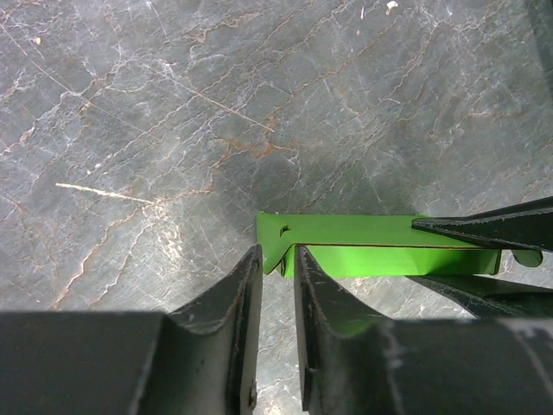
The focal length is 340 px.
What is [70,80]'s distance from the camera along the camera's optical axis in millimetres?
205

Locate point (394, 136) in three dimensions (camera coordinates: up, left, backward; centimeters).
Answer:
(5.4, -8.4, -25.2)

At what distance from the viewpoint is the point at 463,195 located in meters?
0.271

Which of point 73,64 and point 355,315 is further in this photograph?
point 73,64

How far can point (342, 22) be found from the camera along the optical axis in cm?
23.1

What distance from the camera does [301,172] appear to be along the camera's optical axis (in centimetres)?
24.2

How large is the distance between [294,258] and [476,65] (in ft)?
0.721

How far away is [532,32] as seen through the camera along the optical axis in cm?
26.0

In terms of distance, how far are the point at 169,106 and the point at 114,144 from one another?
43mm

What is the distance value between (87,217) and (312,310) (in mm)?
192

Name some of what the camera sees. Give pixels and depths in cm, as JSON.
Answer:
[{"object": "box", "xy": [371, 233], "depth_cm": 18.7}, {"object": "veined grey stone worktop", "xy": [130, 104], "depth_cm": 21.4}]

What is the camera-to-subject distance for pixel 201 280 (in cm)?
24.1

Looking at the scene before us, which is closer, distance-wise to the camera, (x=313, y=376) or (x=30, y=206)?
(x=313, y=376)

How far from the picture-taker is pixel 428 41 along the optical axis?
0.805ft

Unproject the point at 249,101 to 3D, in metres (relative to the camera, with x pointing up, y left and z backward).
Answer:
(0.072, 0.022, -0.228)

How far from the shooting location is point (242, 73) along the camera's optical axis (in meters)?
0.224

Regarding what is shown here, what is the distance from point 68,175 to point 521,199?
345 millimetres

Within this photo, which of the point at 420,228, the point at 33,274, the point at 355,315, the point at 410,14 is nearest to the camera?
the point at 355,315
